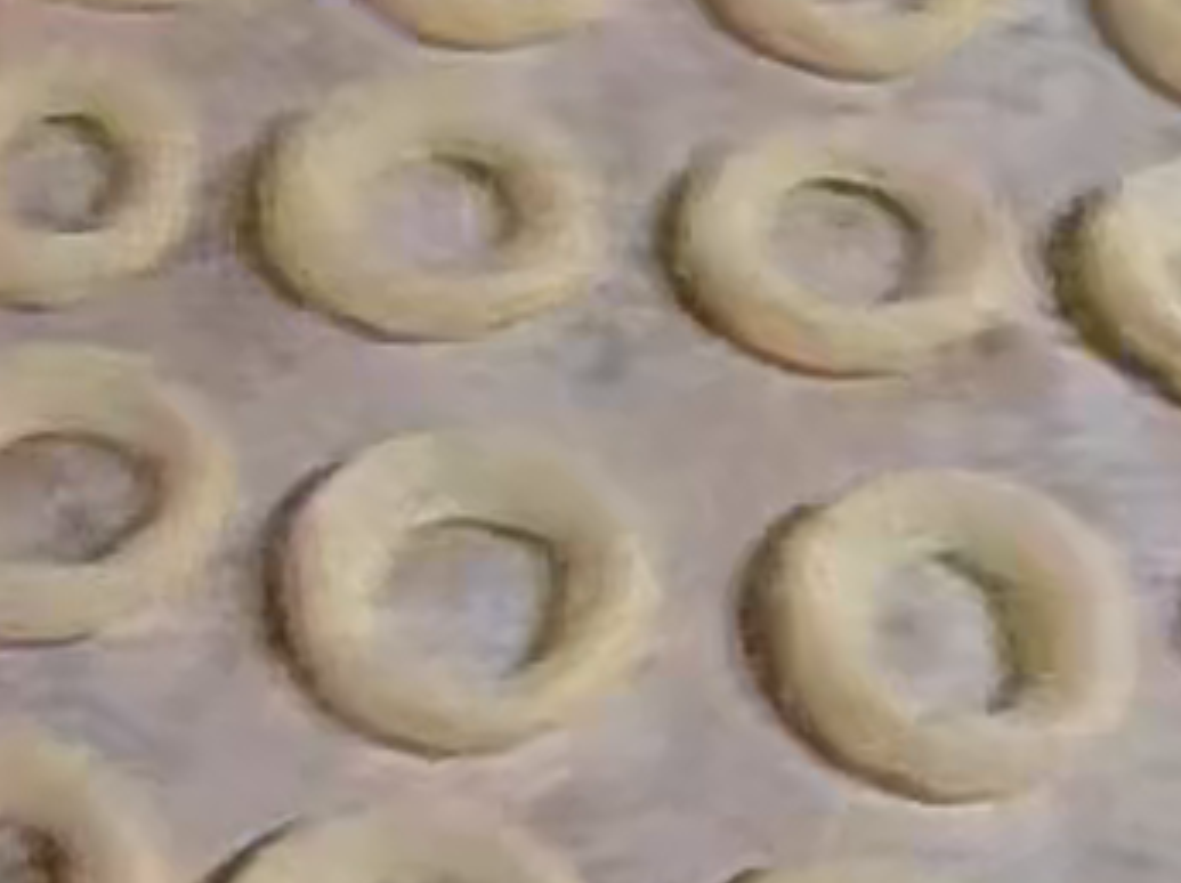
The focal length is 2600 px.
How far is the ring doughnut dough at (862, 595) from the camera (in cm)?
58.7
